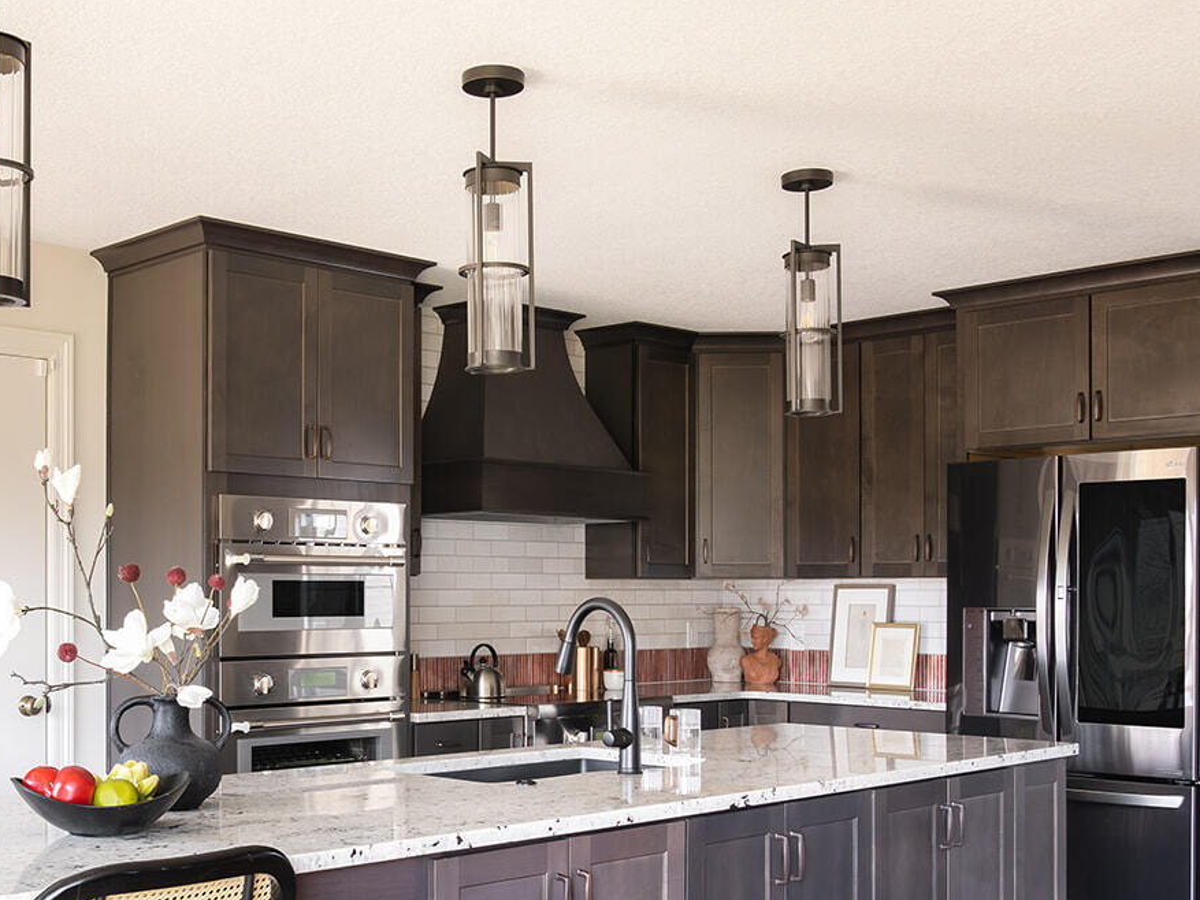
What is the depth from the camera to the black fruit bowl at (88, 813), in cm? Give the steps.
Edge pixels: (16, 790), (190, 784)
Actual size across the line of sight: about 29.4 cm
Size in the image = sqrt((190 - 16)^2 + (790 - 784)^2) = 174 px
Focal length: about 1460 px
Depth = focal length * actual size / size in the image = 1460 * 29.4 / 174 = 246.7 cm
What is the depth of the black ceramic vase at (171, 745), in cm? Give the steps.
Edge pixels: (110, 738), (230, 738)
Actual size across the line of sight: about 22.5 cm
Size in the image = 230 - 110 = 120 px
Depth = focal length * actual size / size in the image = 1460 * 22.5 / 120 = 273.8 cm
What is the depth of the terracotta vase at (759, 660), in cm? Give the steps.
Edge pixels: (761, 622), (761, 690)
Actual size across the line of sight: about 34.1 cm
Size in the image = 690 - 622 = 68 px
Depth = focal length * actual size / size in the image = 1460 * 34.1 / 68 = 732.1 cm
